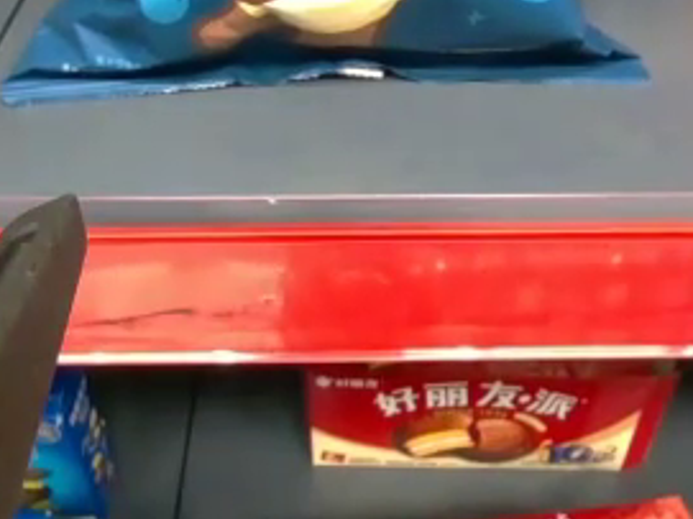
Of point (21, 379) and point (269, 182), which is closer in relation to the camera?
point (21, 379)

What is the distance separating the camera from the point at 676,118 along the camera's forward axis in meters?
0.272

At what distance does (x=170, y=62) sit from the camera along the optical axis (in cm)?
27.3

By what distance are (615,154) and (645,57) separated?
0.218ft

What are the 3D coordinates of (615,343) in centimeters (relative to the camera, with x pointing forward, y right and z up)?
(25.0, 8.0, -2.5)

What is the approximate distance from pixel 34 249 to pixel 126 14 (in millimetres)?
171

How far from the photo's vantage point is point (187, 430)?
2.162 feet

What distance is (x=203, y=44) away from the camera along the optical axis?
0.266 m

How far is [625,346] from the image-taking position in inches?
9.85

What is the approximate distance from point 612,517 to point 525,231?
0.336 metres

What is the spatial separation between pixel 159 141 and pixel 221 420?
1.434ft

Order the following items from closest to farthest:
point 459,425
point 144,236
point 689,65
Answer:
point 144,236, point 689,65, point 459,425

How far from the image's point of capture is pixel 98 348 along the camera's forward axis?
24.2 cm

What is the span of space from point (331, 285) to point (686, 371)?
0.561m

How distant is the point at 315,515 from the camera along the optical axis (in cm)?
61.5

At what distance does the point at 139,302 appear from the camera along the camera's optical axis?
23.8cm

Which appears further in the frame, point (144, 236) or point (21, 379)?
point (144, 236)

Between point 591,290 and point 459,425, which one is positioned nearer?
point 591,290

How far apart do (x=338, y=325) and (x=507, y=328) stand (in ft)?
0.164

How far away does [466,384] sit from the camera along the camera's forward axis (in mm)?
588

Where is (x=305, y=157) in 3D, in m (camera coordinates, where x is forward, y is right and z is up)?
(0.256, -0.013, 0.032)

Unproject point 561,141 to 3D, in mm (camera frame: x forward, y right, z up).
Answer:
(263, 67, 37)

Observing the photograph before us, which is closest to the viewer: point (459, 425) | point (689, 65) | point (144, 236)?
point (144, 236)
